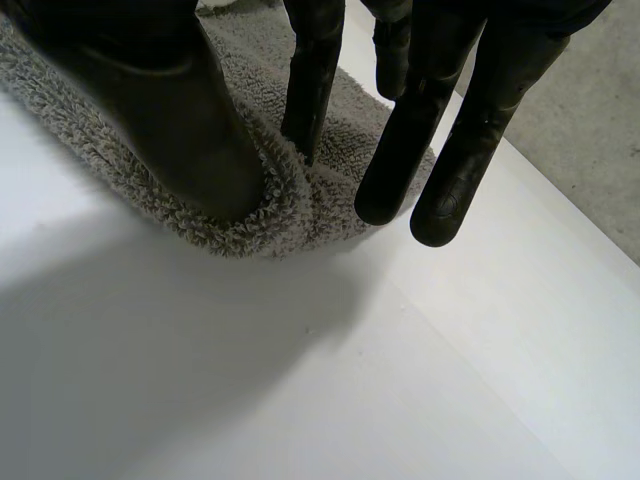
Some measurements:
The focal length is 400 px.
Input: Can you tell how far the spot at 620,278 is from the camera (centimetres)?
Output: 48.2 centimetres
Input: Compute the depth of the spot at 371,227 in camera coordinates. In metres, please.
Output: 0.224 metres
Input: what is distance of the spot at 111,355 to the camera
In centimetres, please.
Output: 11.2 centimetres
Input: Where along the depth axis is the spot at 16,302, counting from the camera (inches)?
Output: 4.2 inches
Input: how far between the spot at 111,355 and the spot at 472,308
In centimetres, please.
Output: 19.2 centimetres
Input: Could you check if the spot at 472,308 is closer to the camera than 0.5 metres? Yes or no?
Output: yes
